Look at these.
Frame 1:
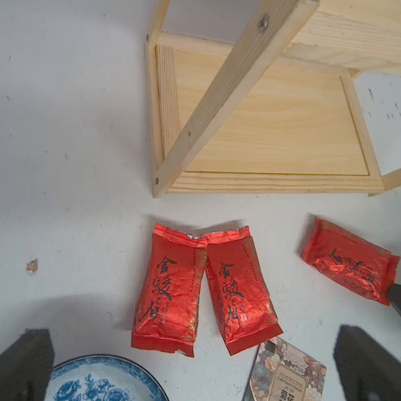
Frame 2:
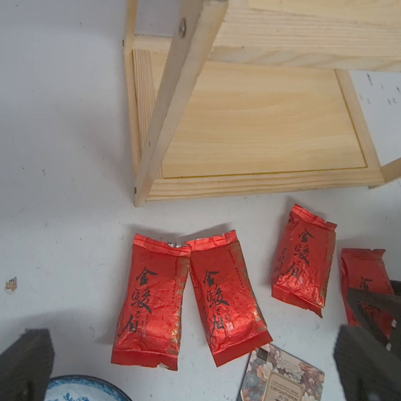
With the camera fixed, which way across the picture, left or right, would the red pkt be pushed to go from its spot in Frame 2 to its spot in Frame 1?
right
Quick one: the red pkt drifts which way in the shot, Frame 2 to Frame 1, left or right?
right
